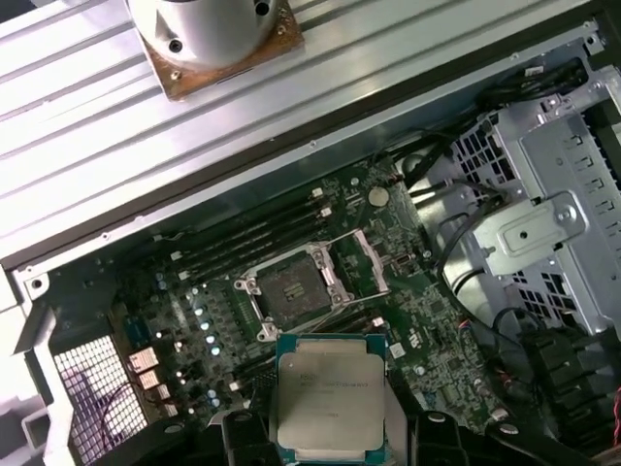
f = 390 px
**What is the distance between the cpu at (330, 396) and the spot at pixel (140, 237), measured point to point? Use centimeters.**
Close to 22.3 centimetres.

**Which one is less deep in the scene, the cpu at (330, 396) or the spot at pixel (165, 160)?**
It's the cpu at (330, 396).

**What's the camera-distance offset of the spot at pixel (244, 377) beyond the spot at pixel (140, 237)? Use centimeters.**
Something like 5.9 centimetres.

**How far into the scene is the spot at pixel (49, 160), counting from the camera? Use centimeters.**
About 40.6 centimetres.

